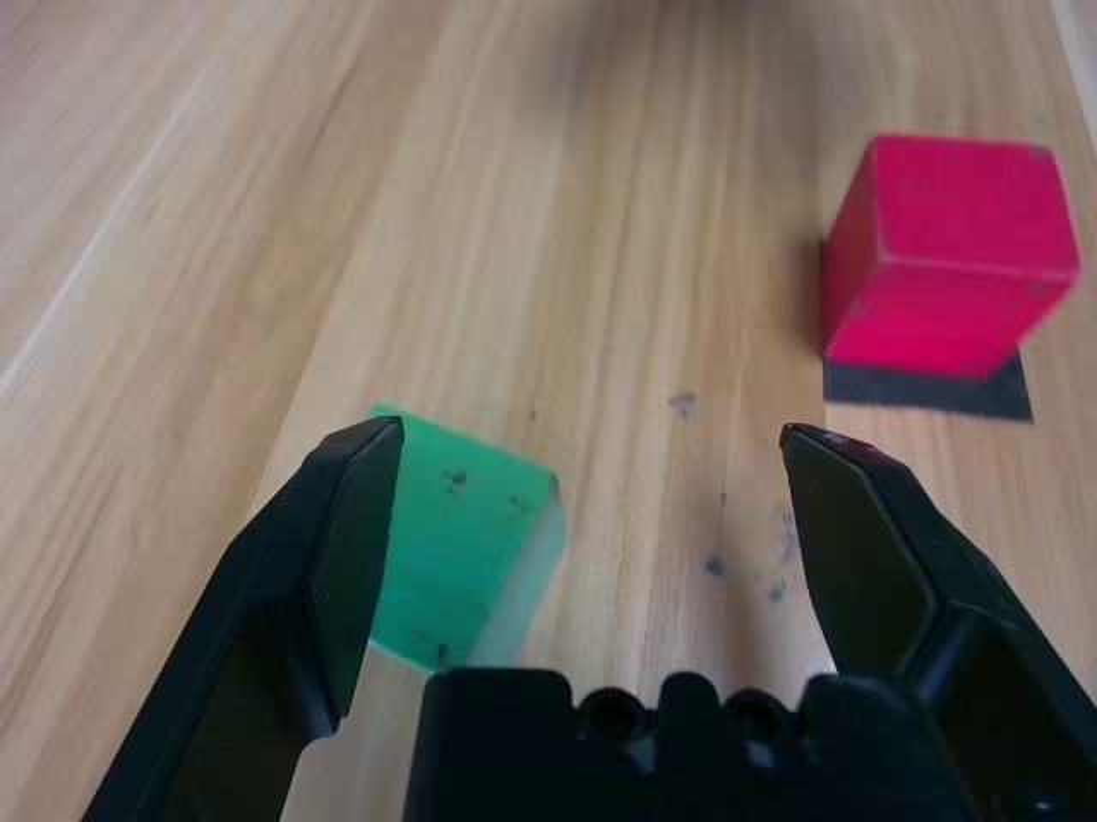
Suppose a haze effect is added that grows stronger toward the bottom of the picture; which of the green block at column 477, row 514 or the red block at column 950, row 252 looks hazier?
the green block
If a robot misplaced the red block at column 950, row 252 onto the green block at column 477, row 514's location, which direction in the image fixes it, right or left?
right
To nest the green block at column 477, row 514 onto the red block at column 950, row 252, which horizontal direction must the green block at column 477, row 514 move as the camera sees it: left or right?
right
